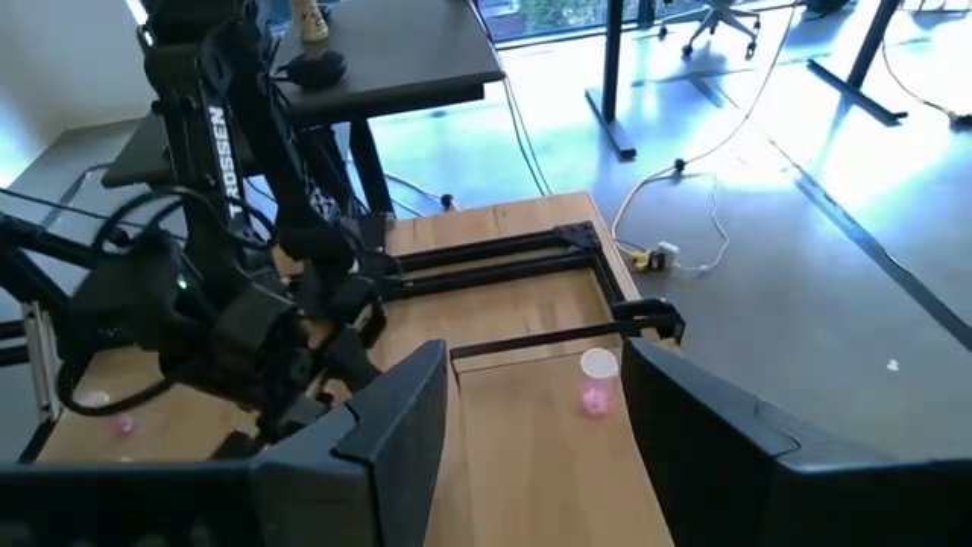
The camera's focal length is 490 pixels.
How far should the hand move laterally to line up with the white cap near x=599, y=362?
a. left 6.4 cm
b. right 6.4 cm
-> b. right 6.4 cm
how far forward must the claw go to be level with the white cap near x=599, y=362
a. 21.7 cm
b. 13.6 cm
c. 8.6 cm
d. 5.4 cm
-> a. 21.7 cm
